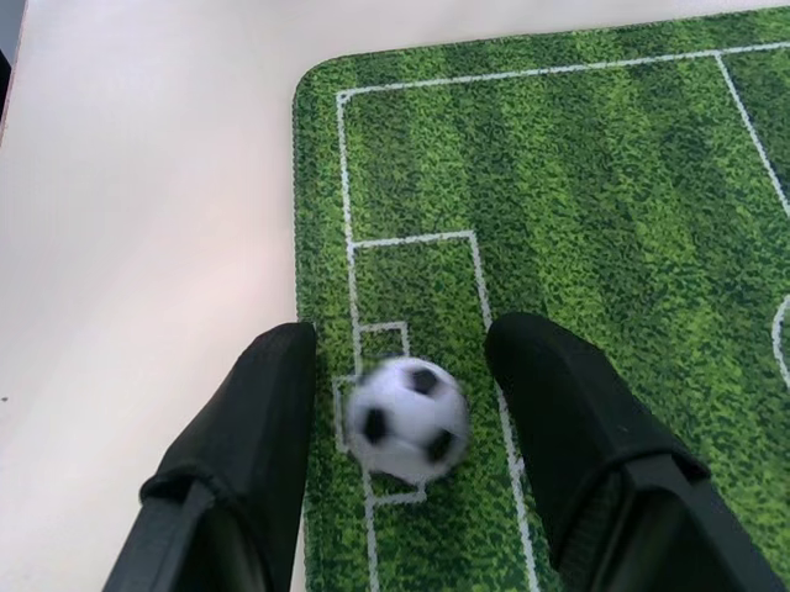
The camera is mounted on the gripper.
[request] Determine whether the soccer ball is narrower than 1 cm. (yes/no)
[reply] No
